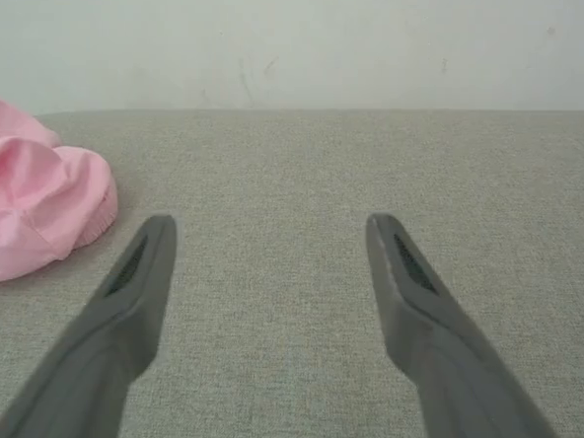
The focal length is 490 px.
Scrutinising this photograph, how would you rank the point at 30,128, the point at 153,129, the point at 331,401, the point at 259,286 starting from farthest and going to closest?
the point at 153,129 > the point at 30,128 > the point at 259,286 > the point at 331,401

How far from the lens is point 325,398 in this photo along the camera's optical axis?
0.803ft

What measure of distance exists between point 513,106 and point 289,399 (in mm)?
558

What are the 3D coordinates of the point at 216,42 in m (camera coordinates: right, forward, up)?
(-0.099, 0.613, 0.227)

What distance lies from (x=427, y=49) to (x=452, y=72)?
48 millimetres

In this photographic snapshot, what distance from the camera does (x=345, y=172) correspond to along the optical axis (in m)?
0.383

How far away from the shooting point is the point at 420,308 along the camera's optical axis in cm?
7.9

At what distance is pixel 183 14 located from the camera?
1.937 feet

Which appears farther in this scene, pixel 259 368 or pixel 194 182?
pixel 194 182

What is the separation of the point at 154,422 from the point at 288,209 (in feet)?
0.520

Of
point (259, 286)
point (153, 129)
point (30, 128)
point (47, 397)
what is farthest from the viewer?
point (153, 129)

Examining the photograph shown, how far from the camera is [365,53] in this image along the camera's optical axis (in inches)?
24.17

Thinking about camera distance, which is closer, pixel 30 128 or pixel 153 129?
pixel 30 128

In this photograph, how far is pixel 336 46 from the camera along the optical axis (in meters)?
0.610

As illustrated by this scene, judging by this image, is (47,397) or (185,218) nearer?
(47,397)

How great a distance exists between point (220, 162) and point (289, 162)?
5.8 centimetres

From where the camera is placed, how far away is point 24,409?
6.4 centimetres

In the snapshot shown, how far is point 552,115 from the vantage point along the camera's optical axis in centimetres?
47.2

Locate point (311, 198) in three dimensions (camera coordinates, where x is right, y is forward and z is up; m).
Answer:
(0.013, 0.357, 0.015)

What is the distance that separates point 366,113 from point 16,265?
0.331 metres

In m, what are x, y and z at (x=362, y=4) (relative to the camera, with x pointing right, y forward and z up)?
(0.085, 0.573, 0.261)

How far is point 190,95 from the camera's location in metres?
0.662

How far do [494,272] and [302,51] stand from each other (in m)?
0.420
